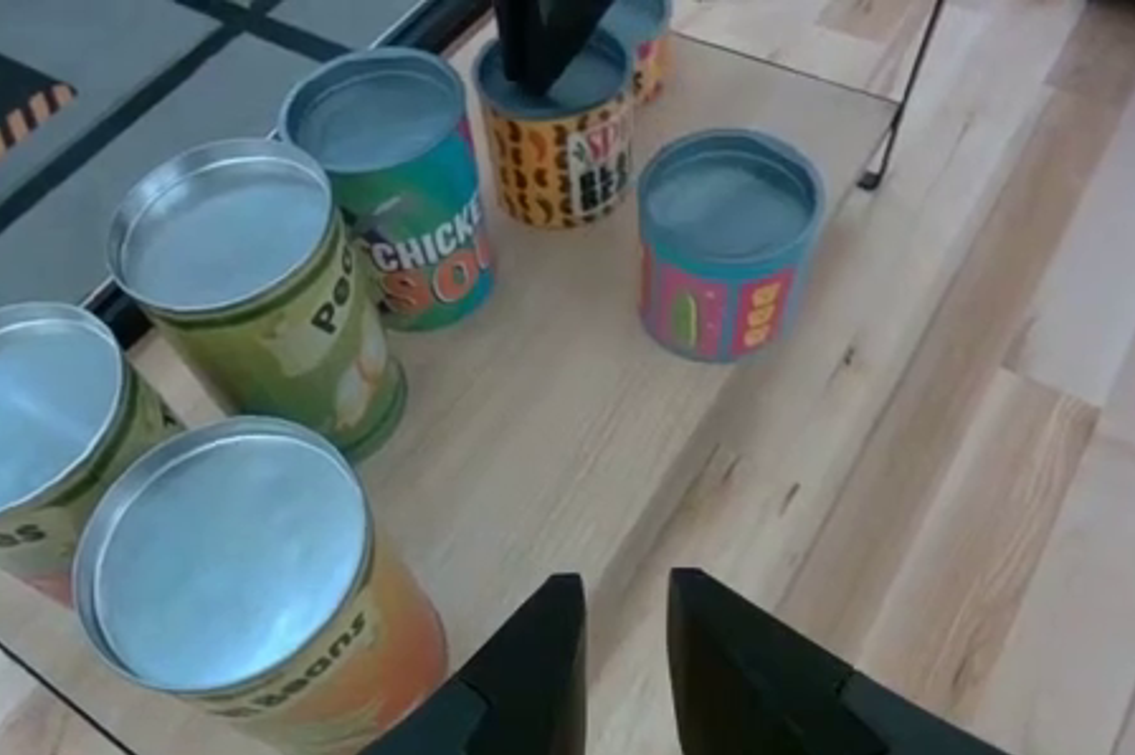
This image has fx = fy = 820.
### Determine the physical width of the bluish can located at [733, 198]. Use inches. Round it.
2 inches

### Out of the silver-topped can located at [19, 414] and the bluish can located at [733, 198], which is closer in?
the silver-topped can

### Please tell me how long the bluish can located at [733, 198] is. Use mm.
84 millimetres

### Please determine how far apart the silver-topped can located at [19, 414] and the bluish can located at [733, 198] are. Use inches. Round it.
9 inches

